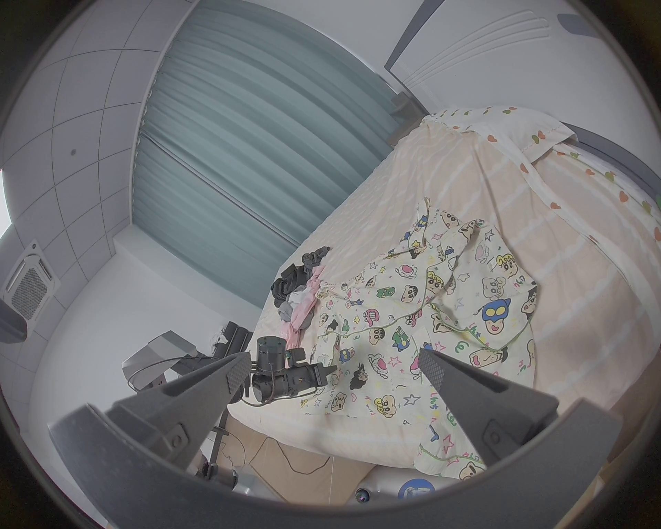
Operator: Range to the surface at (252,289) in metres?
Robot: Estimated at 2.655 meters.
Operator: how far away is the surface at (392,324) from the surface at (390,310)
Measure in metres.
Robot: It's about 0.033 meters.
Operator: how far away is the surface at (392,324) from the camera in this shot
Measure in metres.
Robot: I'd say 0.368 meters.
Operator: Need depth of the surface at (327,120) from the camera. Measure in metres.
Robot: About 1.202 meters.
